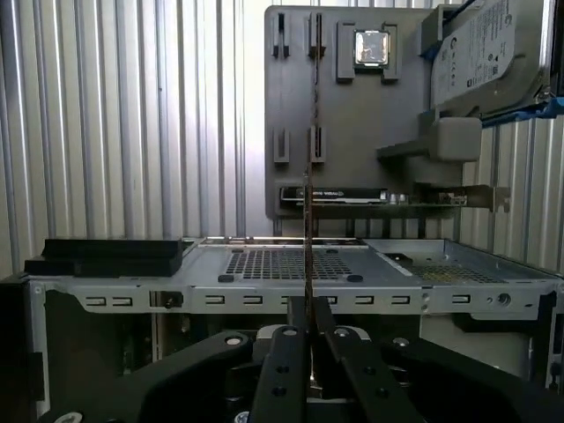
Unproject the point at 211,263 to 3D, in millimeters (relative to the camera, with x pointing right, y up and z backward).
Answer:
(-52, -35, -258)

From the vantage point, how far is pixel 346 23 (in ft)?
1.108

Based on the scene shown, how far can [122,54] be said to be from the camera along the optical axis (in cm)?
34.9

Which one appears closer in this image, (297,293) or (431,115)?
(297,293)

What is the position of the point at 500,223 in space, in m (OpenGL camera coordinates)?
(0.240, -0.009, -0.380)

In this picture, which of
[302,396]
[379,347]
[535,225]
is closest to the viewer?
[302,396]

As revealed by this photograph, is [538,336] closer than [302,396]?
No

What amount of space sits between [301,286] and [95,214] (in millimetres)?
264

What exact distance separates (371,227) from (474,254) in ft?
0.333

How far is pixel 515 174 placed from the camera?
37.5 centimetres

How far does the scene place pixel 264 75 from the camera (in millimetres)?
349

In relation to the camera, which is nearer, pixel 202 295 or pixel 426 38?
pixel 202 295

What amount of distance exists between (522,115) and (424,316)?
0.496ft

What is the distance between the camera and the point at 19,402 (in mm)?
205

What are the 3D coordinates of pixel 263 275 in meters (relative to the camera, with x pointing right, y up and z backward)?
(-0.013, -0.039, -0.229)

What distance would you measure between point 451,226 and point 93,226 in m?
0.384

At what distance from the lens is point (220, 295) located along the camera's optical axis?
0.202m

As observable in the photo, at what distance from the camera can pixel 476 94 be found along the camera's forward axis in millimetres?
278

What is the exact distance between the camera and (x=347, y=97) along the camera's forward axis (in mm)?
352

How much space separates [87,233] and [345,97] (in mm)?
304

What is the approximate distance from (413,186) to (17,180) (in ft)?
1.354

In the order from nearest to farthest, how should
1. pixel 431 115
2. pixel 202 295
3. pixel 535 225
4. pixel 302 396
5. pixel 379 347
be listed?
pixel 302 396, pixel 379 347, pixel 202 295, pixel 431 115, pixel 535 225

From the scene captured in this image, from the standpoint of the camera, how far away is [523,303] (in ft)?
0.696
